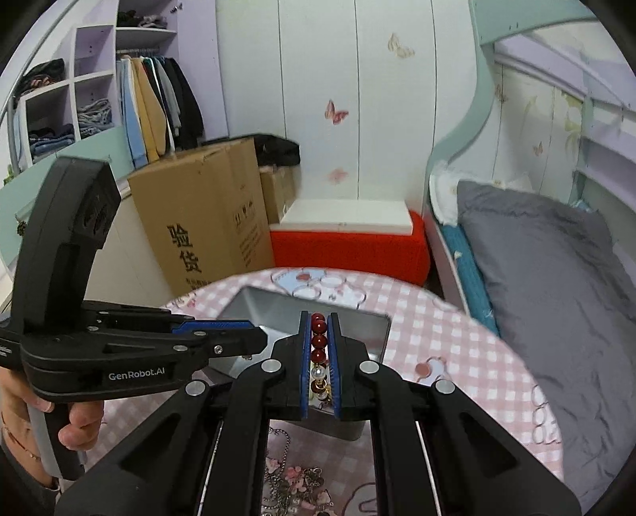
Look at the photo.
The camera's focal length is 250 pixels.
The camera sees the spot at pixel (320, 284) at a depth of 322 mm.
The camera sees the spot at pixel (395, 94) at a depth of 978 mm.
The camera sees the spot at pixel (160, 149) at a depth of 879 mm.
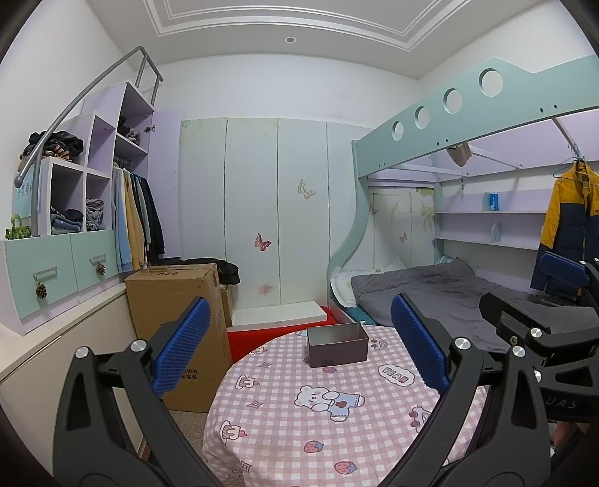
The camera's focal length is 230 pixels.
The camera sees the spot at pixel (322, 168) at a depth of 1759 mm.
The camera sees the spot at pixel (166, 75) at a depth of 1439 mm.
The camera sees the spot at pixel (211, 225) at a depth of 1601 mm.
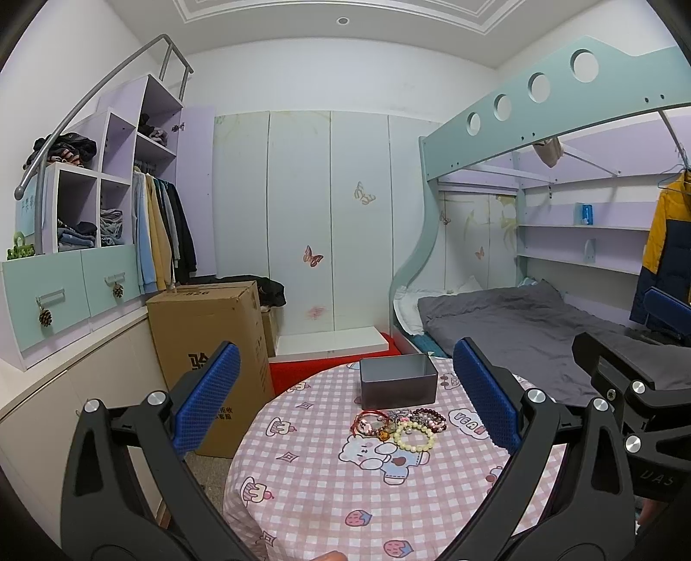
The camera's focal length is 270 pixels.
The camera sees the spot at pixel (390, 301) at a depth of 1752 mm.
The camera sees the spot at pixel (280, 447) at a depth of 343 mm.
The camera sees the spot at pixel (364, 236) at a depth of 1685 mm.
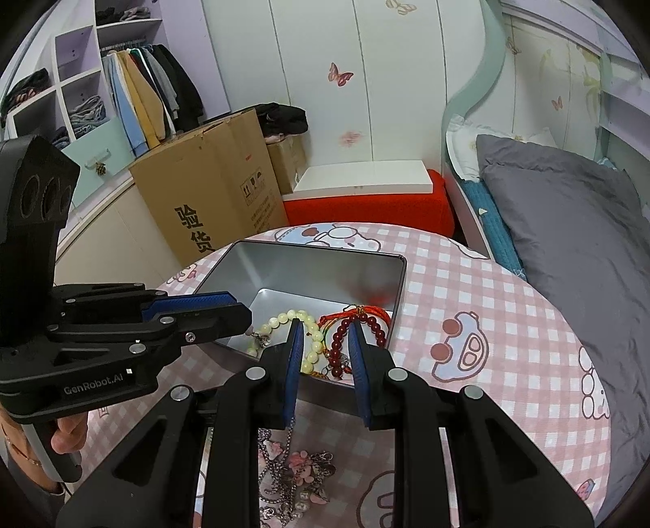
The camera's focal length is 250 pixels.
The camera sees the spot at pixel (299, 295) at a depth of 238 mm.
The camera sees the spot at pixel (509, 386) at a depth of 134 mm.
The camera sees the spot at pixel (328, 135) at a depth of 1200 mm.
